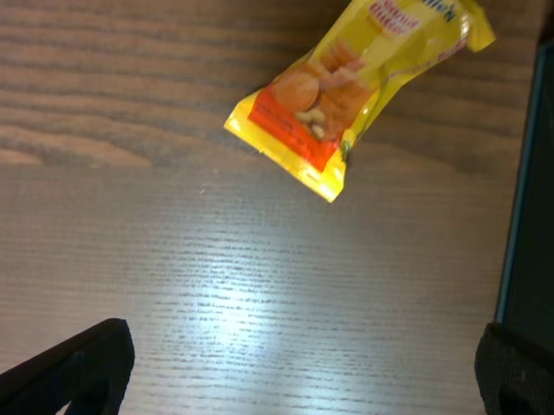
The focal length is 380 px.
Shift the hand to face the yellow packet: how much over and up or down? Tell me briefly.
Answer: Shift it 0.1 cm right and 3.4 cm up.
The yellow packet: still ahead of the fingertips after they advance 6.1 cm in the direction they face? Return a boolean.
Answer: true
